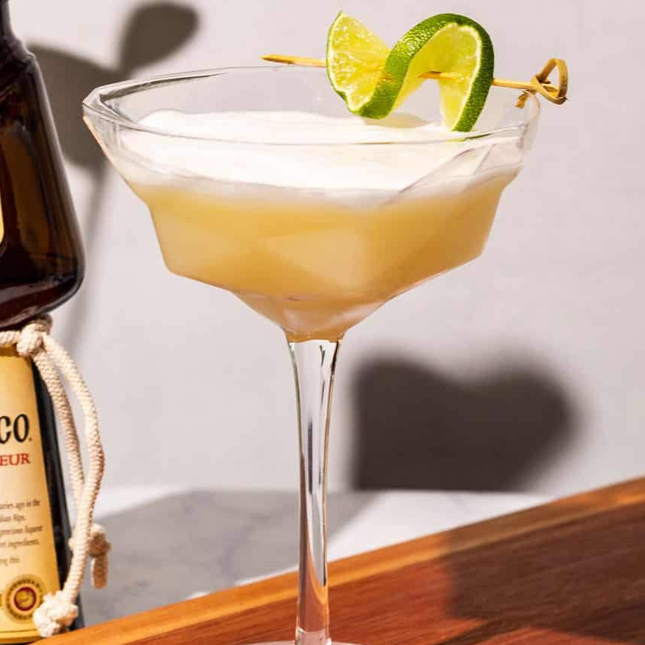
The estimated depth of the bamboo skewer from the camera is 79 cm.
Between pixel column 210, row 143 and pixel column 233, row 537, the one lying at greater depth is pixel column 233, row 537.
The cocktail glass near column 313, row 277 is at a depth of 77 cm.
